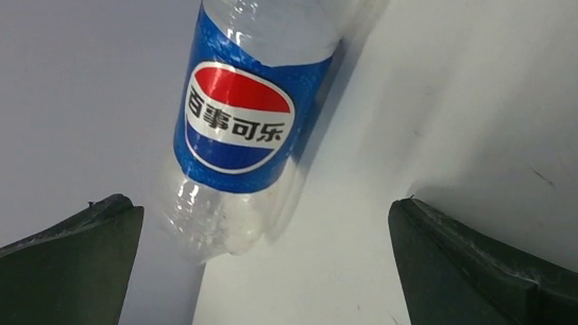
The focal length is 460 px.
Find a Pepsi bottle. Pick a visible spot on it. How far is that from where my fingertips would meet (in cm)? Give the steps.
Where the fingertips would meet: at (264, 203), depth ≈ 14.9 cm
Pepsi bottle: at (272, 19), depth ≈ 15.9 cm
Ahead = object depth - fingertip depth = 15.9 - 14.9 = 1.0 cm
Right of the fingertips ≈ 0.2 cm
Down from the fingertips ≈ -6.2 cm
Total distance = sqrt(ahead^2 + right^2 + down^2) = sqrt(1.0^2 + 0.2^2 + (-6.2)^2) = 6.3 cm
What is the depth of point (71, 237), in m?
0.101
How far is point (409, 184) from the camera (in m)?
0.153
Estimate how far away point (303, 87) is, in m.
0.174
